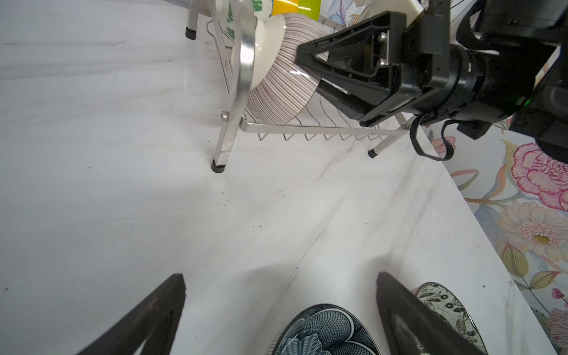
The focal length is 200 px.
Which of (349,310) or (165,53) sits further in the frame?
(165,53)

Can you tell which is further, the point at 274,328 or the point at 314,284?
the point at 314,284

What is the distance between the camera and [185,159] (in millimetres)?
230

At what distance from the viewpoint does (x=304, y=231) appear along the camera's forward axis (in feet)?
0.843

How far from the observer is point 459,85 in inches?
6.55

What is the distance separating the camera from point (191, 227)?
0.201m

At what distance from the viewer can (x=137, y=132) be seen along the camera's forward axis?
219mm

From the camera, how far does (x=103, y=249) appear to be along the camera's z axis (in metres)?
0.165

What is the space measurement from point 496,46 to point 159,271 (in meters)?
0.341

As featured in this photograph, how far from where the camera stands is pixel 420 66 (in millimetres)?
149

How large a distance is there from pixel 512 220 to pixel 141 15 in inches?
33.96

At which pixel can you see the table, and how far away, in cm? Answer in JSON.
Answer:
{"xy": [123, 200], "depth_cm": 18.6}

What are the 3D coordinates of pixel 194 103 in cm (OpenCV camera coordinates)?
(-11.7, -8.8, 27.0)

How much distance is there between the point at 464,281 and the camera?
0.357 meters

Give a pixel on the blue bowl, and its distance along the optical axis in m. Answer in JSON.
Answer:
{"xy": [326, 332], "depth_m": 0.183}

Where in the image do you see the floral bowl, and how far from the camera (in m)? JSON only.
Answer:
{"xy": [443, 303], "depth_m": 0.247}

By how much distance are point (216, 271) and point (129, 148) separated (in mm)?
148

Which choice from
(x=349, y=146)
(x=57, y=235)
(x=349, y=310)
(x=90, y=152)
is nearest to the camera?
(x=57, y=235)

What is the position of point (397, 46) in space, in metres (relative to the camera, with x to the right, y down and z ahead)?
(0.093, -0.095, 0.161)

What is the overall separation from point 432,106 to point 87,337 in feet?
1.061
